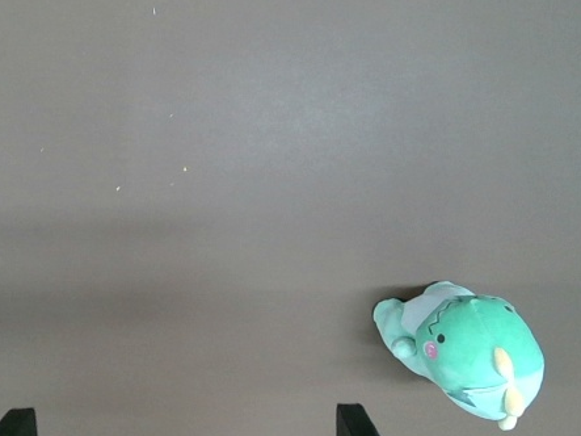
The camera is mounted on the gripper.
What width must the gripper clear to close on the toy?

10 centimeters.

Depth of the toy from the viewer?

44 centimeters.

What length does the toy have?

15 centimeters.

